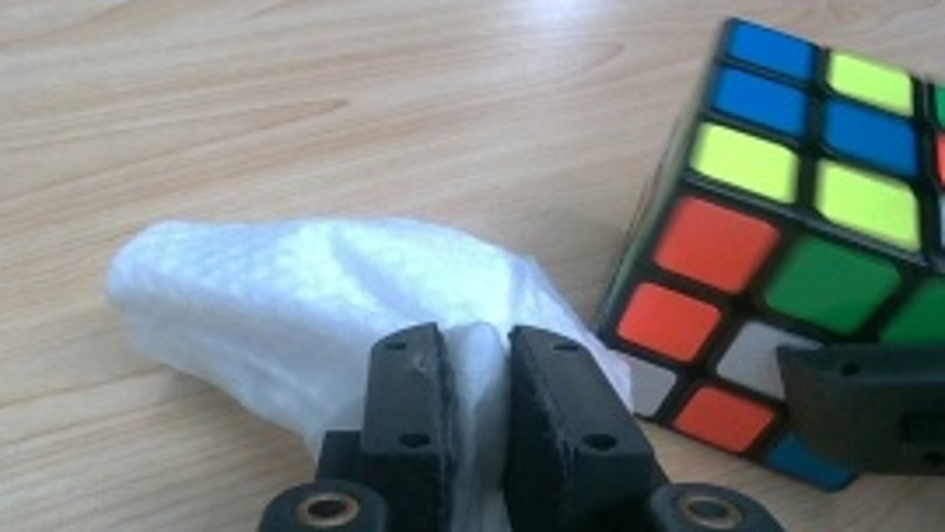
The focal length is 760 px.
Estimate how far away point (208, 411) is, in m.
0.14
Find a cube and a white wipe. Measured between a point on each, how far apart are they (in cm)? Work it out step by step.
Cube: at (838, 222), depth ≈ 11.0 cm
White wipe: at (260, 306), depth ≈ 10.1 cm
Gap across the image ≈ 8.3 cm
Depth gap = 11.0 − 10.1 = 0.9 cm
Straight-line distance = √(gap across the image² + depth gap²) = √(8.3² + 0.9²) = 8.3 cm
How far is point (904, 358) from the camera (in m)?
0.11
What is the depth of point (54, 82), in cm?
19.4
